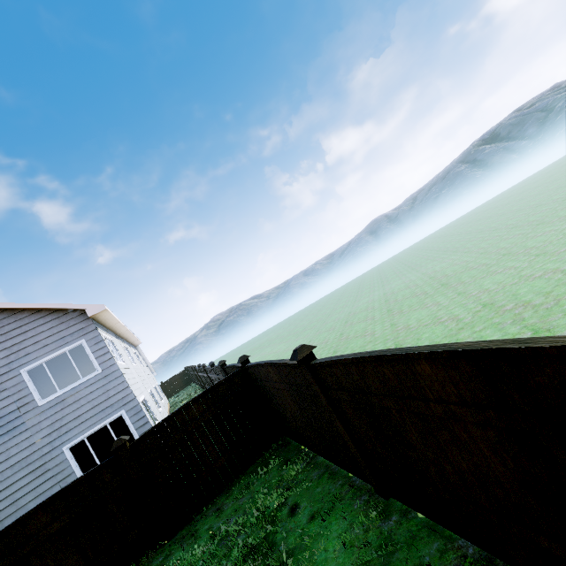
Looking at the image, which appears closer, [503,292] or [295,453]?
[295,453]

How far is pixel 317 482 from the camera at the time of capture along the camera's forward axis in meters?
4.79

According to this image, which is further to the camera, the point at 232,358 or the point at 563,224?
the point at 232,358

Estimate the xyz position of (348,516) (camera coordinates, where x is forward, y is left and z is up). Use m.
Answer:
(3.80, -0.87, -3.13)

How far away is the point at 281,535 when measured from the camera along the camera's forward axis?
4141 millimetres

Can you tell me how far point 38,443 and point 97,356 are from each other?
3.03 m

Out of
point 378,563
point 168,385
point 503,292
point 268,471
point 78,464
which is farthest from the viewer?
point 168,385

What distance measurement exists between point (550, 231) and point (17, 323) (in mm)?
20156

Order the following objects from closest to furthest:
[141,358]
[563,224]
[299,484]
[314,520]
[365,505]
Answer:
[365,505], [314,520], [299,484], [563,224], [141,358]

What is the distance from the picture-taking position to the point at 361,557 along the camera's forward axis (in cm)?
310

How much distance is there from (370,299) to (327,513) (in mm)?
16552

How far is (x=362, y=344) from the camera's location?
10539 mm

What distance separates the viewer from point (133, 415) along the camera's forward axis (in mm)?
10438

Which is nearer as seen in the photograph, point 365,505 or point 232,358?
point 365,505

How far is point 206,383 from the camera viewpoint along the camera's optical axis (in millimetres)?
19094

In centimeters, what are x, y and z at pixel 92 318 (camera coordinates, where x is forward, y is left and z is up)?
(1098, 740, -139)

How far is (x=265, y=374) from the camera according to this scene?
585 cm

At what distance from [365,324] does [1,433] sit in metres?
13.8

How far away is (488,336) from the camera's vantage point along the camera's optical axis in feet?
19.6

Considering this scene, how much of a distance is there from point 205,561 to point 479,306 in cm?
829

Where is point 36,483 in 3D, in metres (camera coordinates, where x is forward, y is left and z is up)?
(9.02, 7.85, -6.39)

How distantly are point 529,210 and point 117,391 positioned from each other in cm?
2417

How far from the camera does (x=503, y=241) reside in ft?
45.3
